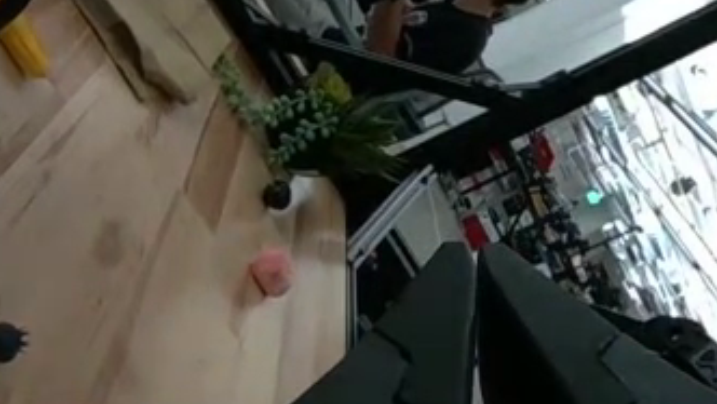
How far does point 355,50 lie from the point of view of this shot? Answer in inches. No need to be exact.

Close to 30 inches.

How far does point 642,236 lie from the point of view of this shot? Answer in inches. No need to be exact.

Close to 173 inches.

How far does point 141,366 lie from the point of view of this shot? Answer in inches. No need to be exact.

Close to 14 inches.

